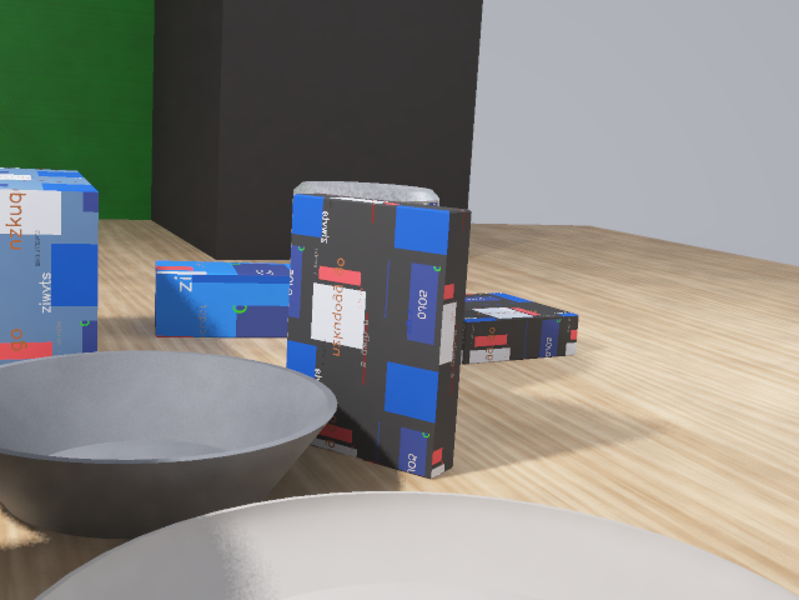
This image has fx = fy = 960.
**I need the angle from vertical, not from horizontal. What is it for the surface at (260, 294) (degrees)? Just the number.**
0

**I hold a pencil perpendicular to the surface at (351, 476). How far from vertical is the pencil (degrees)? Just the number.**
0

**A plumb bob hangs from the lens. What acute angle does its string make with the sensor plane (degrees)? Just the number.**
10

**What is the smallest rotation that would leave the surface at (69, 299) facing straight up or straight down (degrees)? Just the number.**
90

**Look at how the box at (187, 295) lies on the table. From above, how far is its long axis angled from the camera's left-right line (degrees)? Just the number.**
15

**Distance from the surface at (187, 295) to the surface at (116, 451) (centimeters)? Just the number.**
23

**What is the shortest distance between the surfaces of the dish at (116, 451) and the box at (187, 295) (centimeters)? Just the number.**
18

